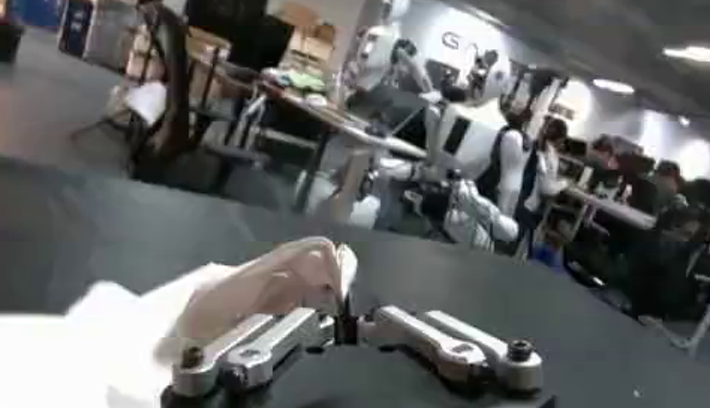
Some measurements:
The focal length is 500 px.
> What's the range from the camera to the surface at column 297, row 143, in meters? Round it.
4.30 m.
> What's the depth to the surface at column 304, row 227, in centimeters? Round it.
63 cm.
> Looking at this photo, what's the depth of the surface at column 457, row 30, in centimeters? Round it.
749 cm.
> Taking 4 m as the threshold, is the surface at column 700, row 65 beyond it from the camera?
Yes.
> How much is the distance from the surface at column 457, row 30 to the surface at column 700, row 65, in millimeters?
3160 mm.
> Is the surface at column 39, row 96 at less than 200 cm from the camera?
No.
